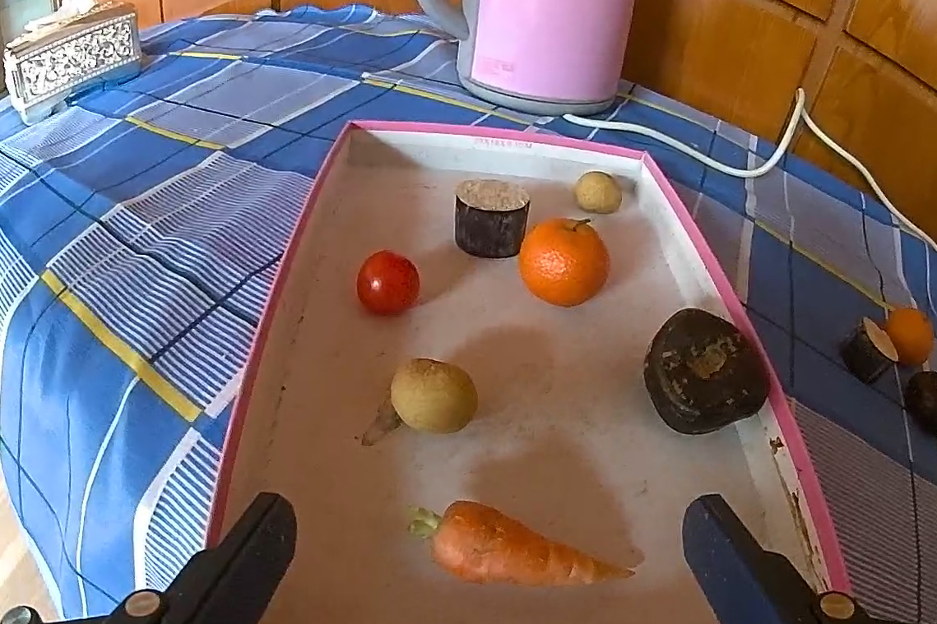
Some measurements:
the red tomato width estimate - 2.5 cm
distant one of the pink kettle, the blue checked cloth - the pink kettle
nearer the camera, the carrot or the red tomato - the carrot
